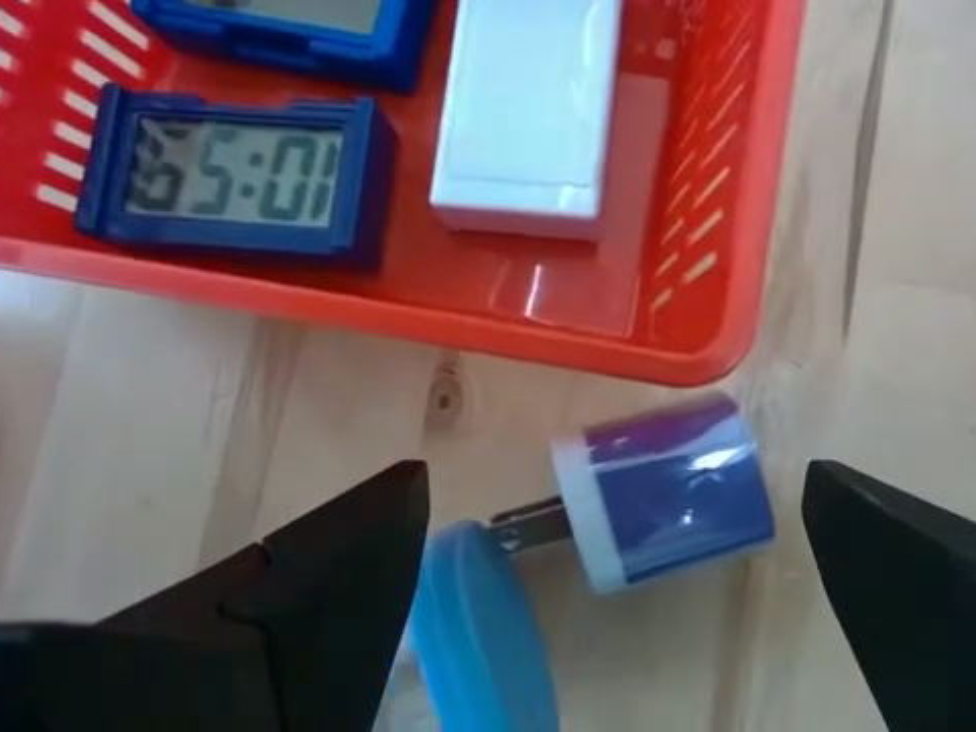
<question>Given a maximum fingertip travel of 15 centimeters, is the white block @ (521, 112) within reach of the gripper?
[A] No
[B] Yes</question>
<answer>B</answer>
<question>Going from the light blue disc @ (472, 631) to the white block @ (521, 112), what are the camera-frame left/right, up/down and forward/back distances?
[A] 0.6 centimeters to the right, 9.4 centimeters up, 2.8 centimeters forward
[B] 0.6 centimeters to the right, 9.4 centimeters down, 2.8 centimeters forward</question>
<answer>A</answer>
